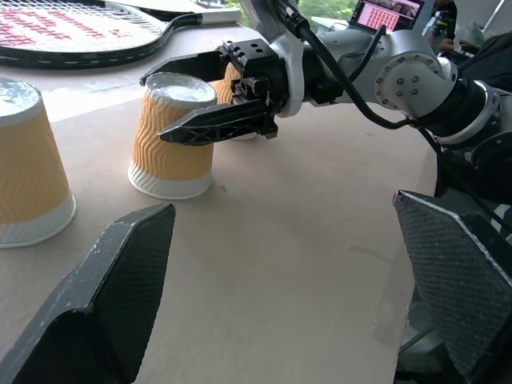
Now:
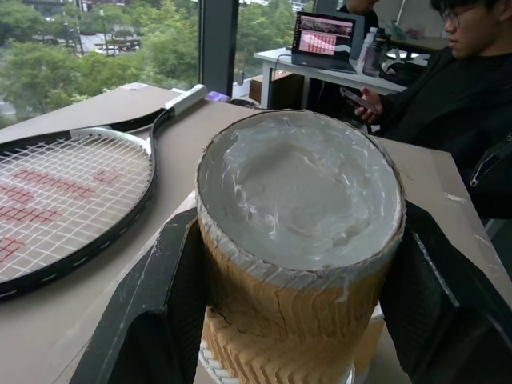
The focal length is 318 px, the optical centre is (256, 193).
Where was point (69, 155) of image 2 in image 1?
[97, 15]
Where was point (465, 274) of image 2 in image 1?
on the gripper
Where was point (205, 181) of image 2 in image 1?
moved
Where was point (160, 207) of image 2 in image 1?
[151, 60]
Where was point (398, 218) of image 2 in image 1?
moved
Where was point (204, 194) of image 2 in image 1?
moved
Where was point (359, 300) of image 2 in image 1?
on the gripper
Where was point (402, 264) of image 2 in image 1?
on the gripper
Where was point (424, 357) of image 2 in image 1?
on the gripper
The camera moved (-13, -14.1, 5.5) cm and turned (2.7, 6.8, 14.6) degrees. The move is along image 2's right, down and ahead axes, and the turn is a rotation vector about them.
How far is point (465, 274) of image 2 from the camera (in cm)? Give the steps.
In image 1: it moves with the camera, so can't triangulate
Depth by eye ~ 6.2 cm
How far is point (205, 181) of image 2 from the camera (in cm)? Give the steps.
In image 1: it moved, so can't triangulate
Depth by eye ~ 7.6 cm
